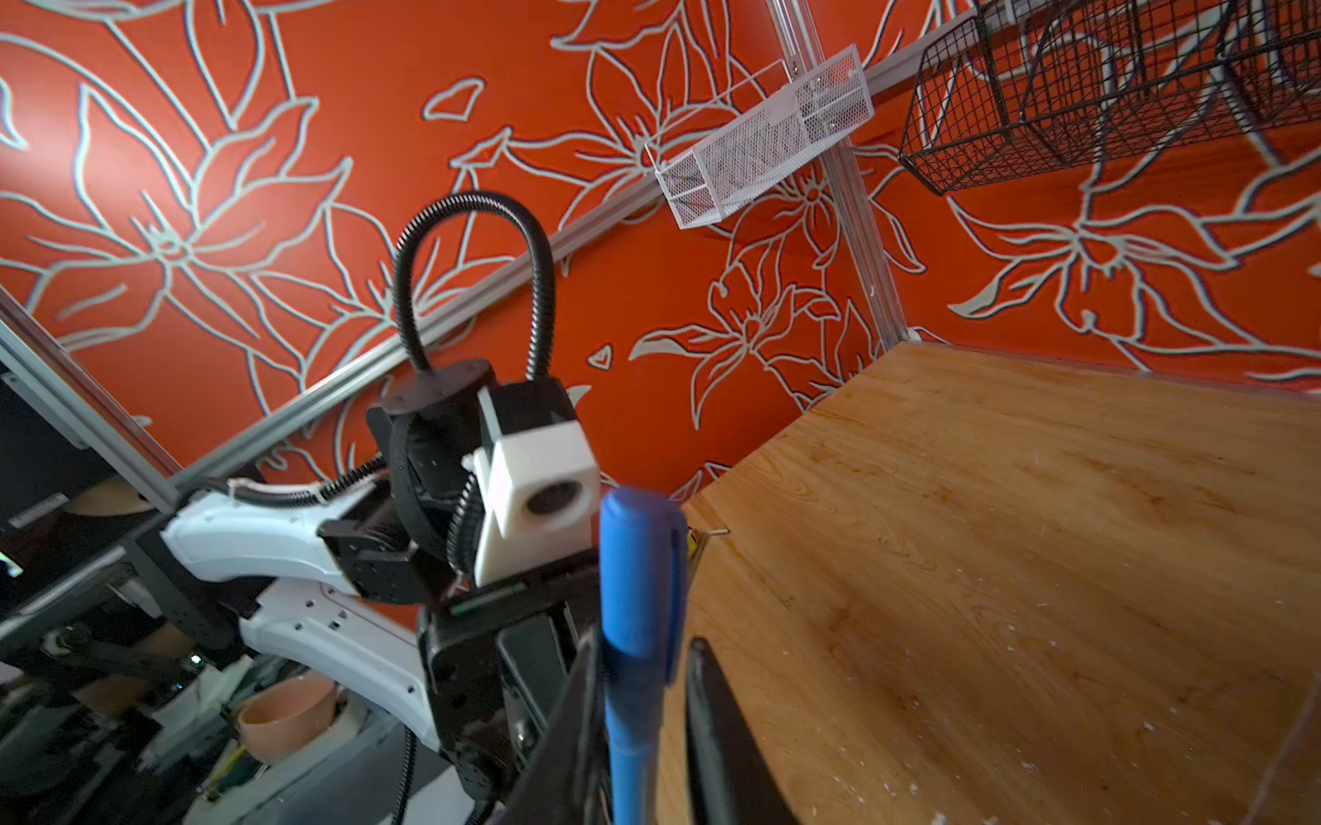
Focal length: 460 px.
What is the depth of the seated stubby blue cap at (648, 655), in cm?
8.5
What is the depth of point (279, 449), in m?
0.614
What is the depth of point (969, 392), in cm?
63.0
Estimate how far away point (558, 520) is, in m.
0.162
